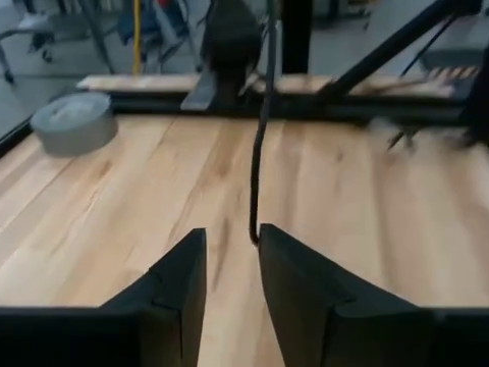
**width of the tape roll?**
about 126 mm

